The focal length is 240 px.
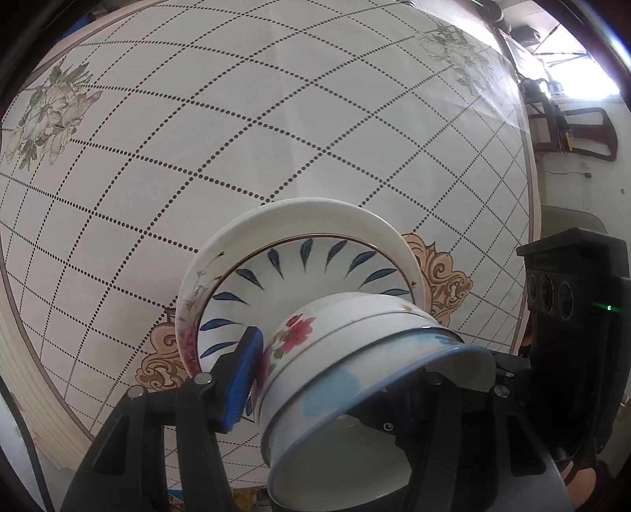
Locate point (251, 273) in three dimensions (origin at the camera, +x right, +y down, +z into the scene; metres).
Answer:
(-0.043, 0.003, 0.155)

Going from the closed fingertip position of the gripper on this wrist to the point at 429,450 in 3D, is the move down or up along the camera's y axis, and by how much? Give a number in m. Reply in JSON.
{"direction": "down", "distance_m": 0.017}

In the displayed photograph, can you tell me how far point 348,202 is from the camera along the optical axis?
7.87 inches

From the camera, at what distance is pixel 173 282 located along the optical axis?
0.174m

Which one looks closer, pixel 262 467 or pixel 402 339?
pixel 402 339

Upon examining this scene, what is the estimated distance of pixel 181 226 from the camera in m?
0.166

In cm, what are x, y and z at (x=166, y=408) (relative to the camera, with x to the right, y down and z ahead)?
(-5.6, 5.2, 6.6)

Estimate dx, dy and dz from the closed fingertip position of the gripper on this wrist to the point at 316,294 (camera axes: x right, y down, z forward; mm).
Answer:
(-1, -14, 54)

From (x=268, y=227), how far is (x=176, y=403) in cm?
10.9

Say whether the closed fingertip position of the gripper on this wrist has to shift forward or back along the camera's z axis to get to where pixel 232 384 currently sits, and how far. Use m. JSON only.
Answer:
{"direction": "back", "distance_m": 0.046}

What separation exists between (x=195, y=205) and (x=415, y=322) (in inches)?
6.70

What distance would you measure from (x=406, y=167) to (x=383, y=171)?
1.07 inches

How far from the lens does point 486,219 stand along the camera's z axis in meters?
0.256

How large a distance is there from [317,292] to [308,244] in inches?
1.74

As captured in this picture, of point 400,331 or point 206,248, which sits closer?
point 400,331

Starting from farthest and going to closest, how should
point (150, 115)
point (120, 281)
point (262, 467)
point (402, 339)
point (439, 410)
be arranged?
point (262, 467) > point (120, 281) > point (150, 115) > point (402, 339) > point (439, 410)

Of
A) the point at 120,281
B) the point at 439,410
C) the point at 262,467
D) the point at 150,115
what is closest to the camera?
the point at 439,410

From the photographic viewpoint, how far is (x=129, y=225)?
152 mm

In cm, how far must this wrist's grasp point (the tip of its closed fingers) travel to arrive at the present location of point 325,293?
5.9

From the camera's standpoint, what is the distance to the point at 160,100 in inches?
5.20

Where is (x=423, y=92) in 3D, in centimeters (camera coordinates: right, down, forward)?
(11.5, -19.0, 19.1)

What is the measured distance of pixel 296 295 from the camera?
0.592ft

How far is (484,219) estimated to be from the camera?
0.254 meters

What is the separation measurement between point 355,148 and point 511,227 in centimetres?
28.2

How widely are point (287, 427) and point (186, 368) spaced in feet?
0.368

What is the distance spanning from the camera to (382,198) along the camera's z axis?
0.208m
